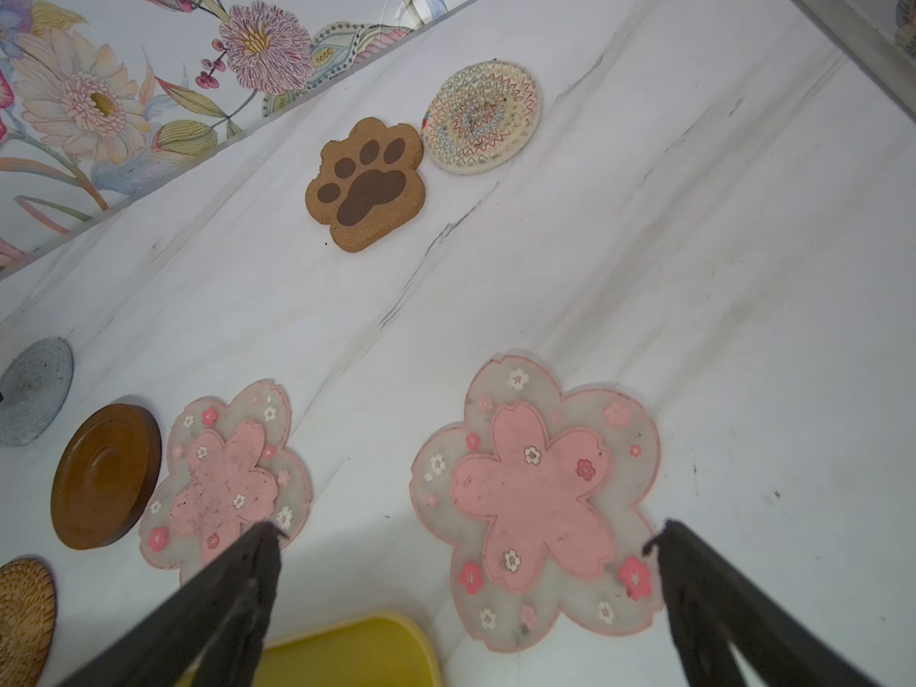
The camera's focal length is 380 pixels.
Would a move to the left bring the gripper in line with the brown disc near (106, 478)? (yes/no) Yes
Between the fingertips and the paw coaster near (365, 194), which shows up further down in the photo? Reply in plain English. The fingertips are further down in the photo.
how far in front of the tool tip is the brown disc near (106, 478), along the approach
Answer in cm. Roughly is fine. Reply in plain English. The approach depth from the fingertips to the brown disc near (106, 478) is about 18 cm.
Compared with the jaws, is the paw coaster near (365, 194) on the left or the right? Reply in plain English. To reach the paw coaster near (365, 194), the hand has to go left.
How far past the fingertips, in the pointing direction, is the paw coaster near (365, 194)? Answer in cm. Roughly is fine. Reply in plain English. Ignoring sideways offset, the paw coaster near (365, 194) is ahead of the fingertips along the approach axis by 29 cm.
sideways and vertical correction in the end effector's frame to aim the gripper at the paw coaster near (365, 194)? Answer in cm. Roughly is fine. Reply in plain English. To center the paw coaster near (365, 194) on the tool axis, the gripper moves 8 cm left and 3 cm up.
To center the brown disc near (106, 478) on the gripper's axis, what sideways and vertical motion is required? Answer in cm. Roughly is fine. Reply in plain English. The in-plane displacement from the gripper axis to the brown disc near (106, 478) amounts to 30 cm left and 17 cm down.
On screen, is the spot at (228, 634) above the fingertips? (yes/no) No.
